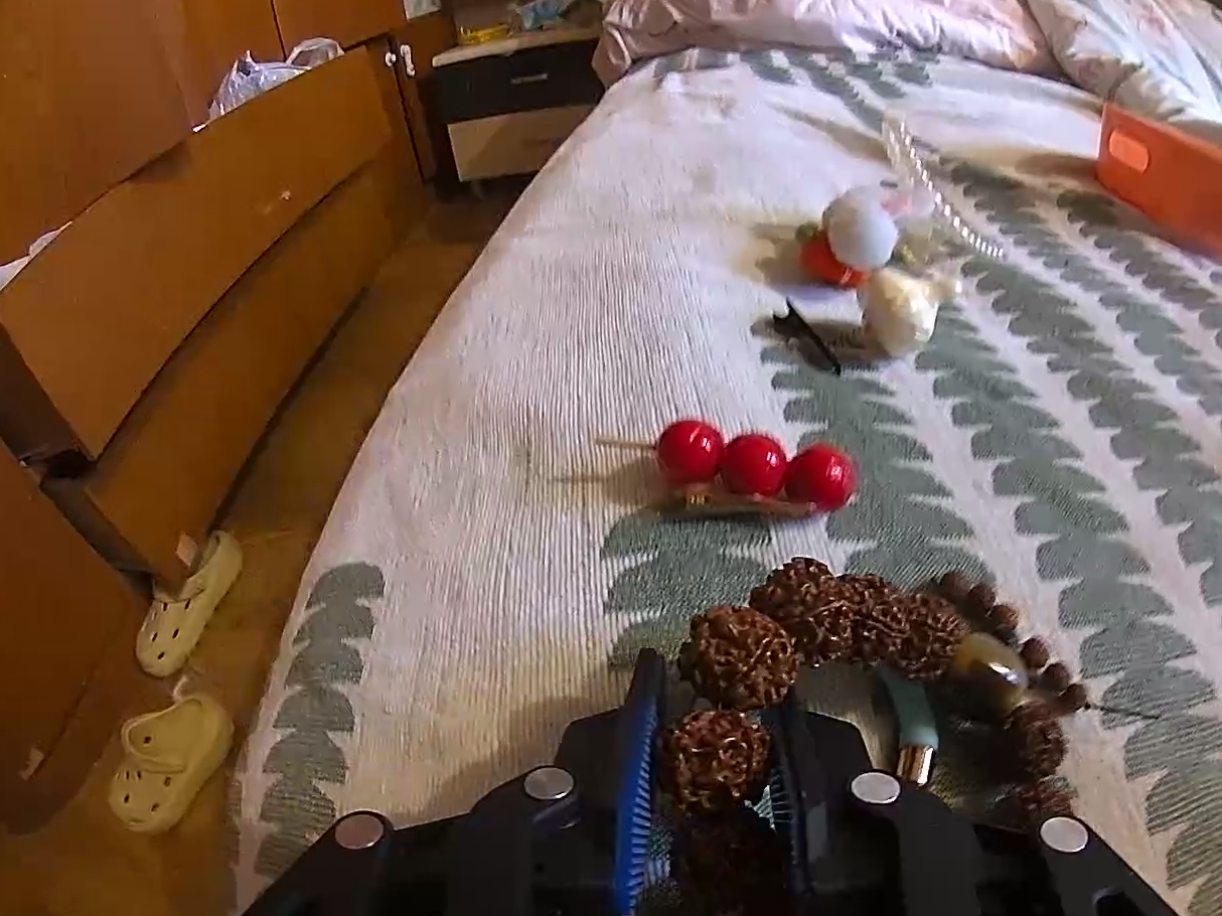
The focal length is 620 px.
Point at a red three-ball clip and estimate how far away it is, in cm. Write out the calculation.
Pixel: (755, 466)
Endpoints: (659, 463), (856, 480)
Apparent size = sqrt((856 - 659)^2 + (480 - 463)^2) = 198 px
True size ≈ 5.4 cm
Depth = focal length * true size / apparent size = 620 * 5.4 / 198 = 16.9 cm
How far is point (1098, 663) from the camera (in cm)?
14.3
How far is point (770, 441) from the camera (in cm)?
16.7
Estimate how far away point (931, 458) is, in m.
0.193
